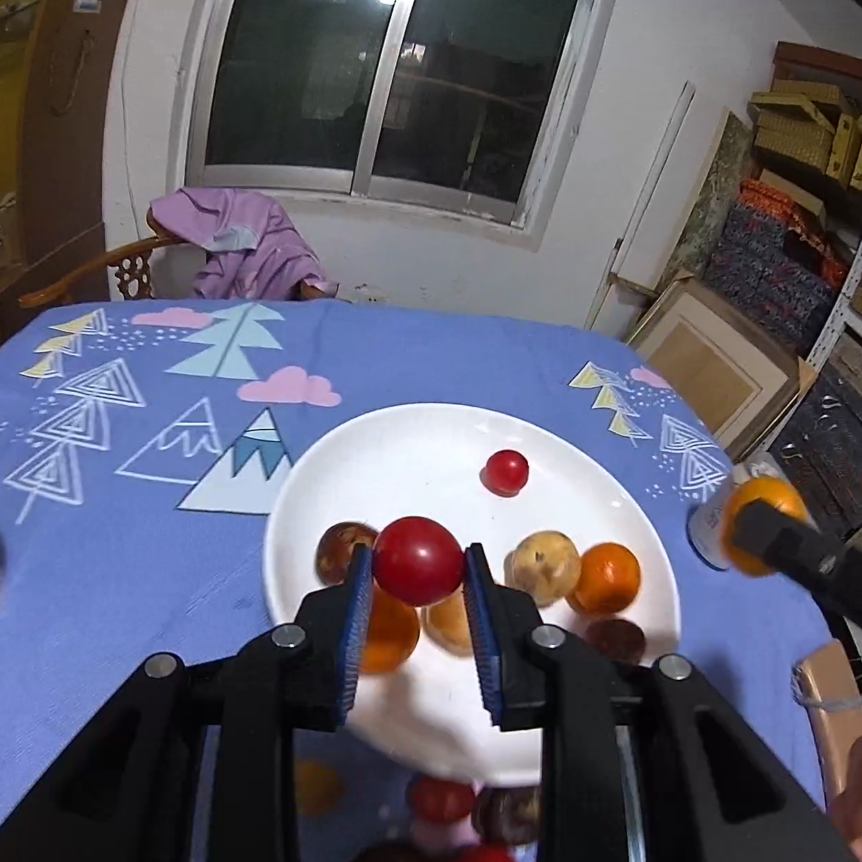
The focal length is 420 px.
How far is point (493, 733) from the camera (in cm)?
17.5
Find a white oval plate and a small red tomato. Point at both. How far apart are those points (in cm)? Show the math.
White oval plate: pixel (394, 463), depth ≈ 29.2 cm
Small red tomato: pixel (504, 476), depth ≈ 29.2 cm
Gap in the image plane ≈ 7.8 cm
Depth gap = 29.2 − 29.2 = 0.0 cm
Distance = √(gap in the image plane² + depth gap²) = √(7.8² + 0.0²) = 7.8 cm
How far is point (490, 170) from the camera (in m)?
1.141
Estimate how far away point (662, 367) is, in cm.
122.4
